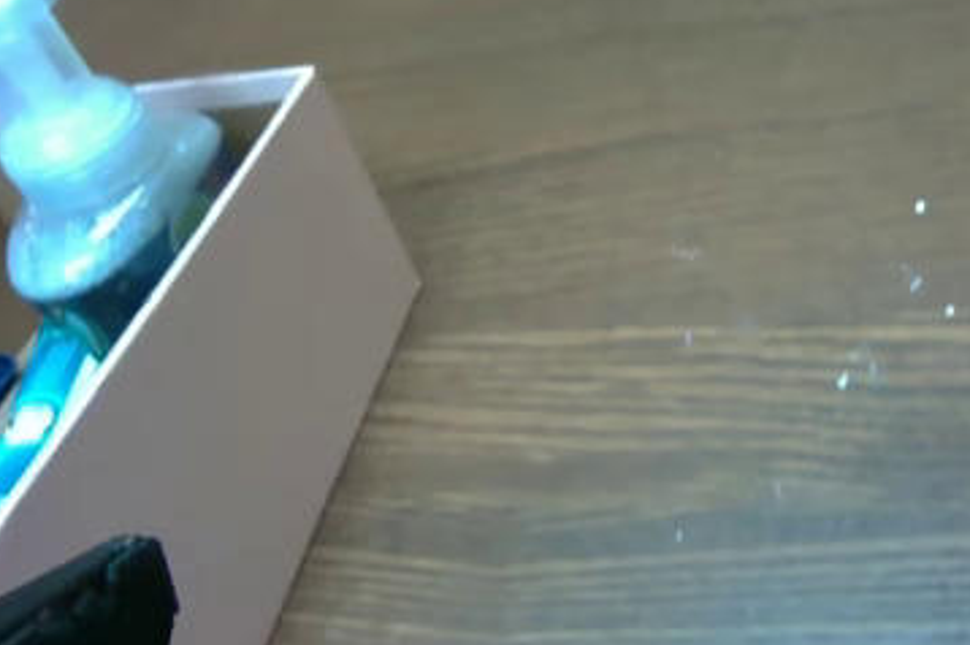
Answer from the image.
Input: Side offset from my fingertips to the box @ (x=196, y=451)? (in centimeters) Digits only. Count right as positive.
Output: -10.1
Input: How far is the box in front of your fingers, counting only the gripper's forward direction? (in centimeters) Digits only.
Output: 11.6
